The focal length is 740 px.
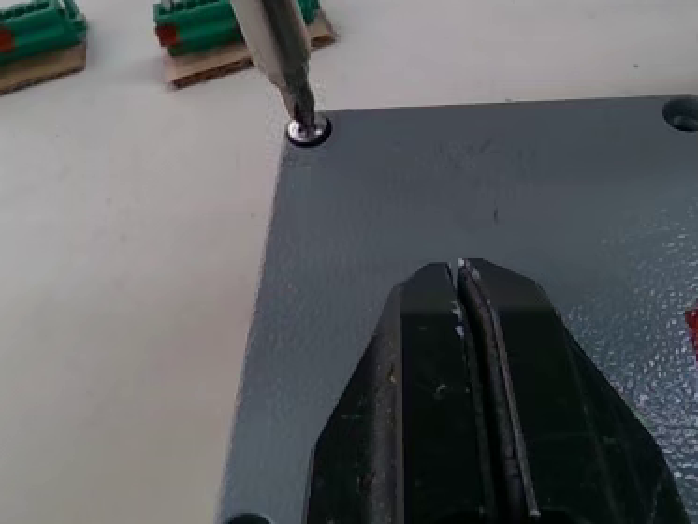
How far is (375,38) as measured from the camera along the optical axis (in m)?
0.218

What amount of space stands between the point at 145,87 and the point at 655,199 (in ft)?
0.531

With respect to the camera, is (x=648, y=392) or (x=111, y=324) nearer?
(x=648, y=392)

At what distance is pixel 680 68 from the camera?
194 millimetres

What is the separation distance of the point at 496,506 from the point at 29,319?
150mm

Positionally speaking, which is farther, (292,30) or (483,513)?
(292,30)

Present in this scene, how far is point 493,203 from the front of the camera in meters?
0.113

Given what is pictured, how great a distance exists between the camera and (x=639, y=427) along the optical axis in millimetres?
71

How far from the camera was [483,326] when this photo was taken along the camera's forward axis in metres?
0.084

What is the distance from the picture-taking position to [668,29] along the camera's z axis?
20.3 cm

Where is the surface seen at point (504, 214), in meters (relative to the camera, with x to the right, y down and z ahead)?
(0.024, -0.007, 0.111)

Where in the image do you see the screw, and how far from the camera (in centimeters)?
(313,128), 12.3 centimeters

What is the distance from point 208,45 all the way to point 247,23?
12.0 cm

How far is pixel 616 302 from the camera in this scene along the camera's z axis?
0.102 meters

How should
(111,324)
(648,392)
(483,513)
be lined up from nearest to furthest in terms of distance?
(483,513) → (648,392) → (111,324)

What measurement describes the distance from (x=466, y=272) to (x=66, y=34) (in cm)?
18.0

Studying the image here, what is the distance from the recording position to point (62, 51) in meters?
0.232

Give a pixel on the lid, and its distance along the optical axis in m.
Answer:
(508, 191), 0.114 m

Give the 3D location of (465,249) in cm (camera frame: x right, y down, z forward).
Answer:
(1.8, -0.2, 10.9)
